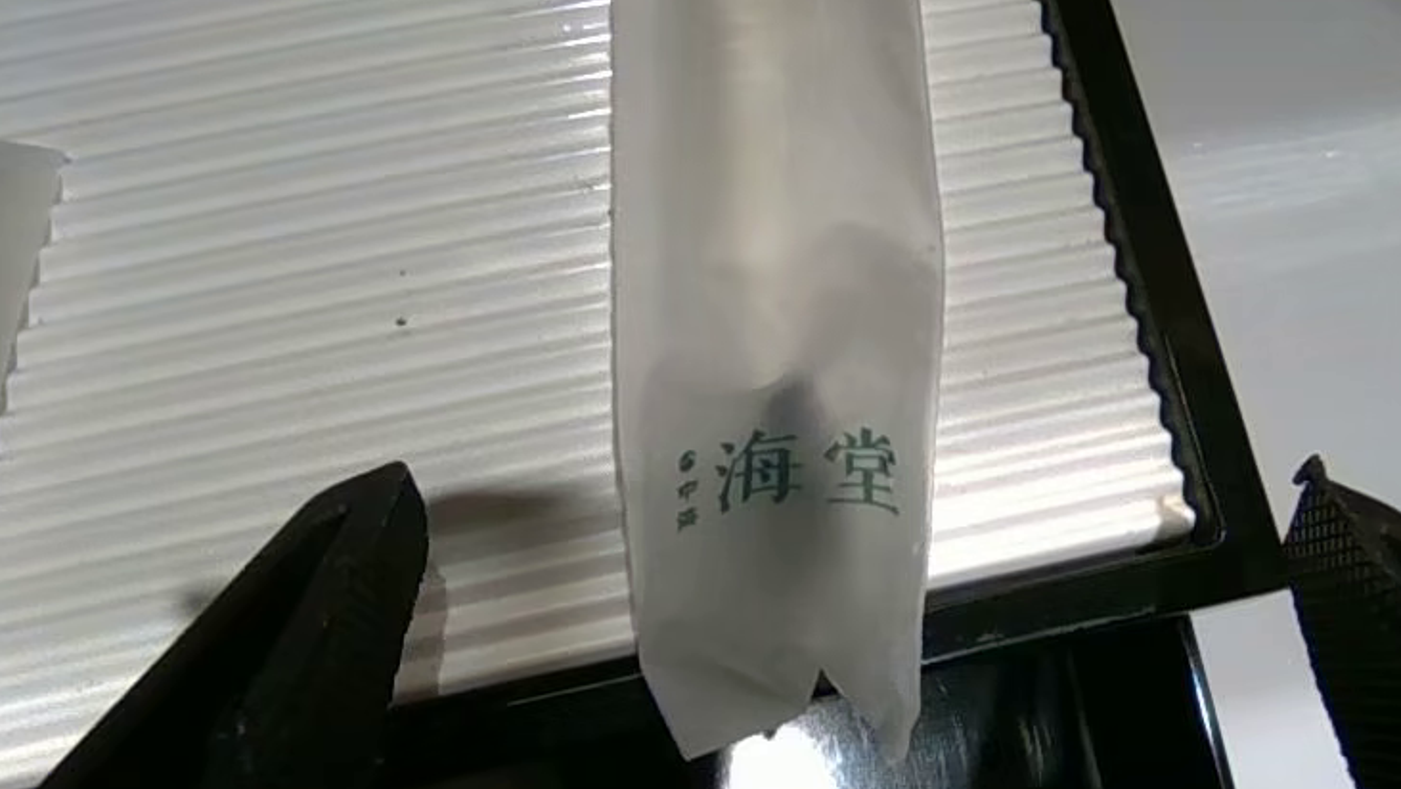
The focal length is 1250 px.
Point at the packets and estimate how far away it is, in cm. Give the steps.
Location: (770, 311)
Edges: (613, 314), (943, 311)
Size in the image = √((943 - 613)² + (314 - 311)²) = 330 px
Real size ≈ 3.8 cm
Depth = focal length · real size / size in the image = 1250 · 3.8 / 330 = 14.4 cm
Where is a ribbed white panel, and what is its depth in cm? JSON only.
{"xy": [293, 156], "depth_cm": 15.2}
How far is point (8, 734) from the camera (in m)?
0.136
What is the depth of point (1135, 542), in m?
0.155
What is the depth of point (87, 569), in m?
0.140
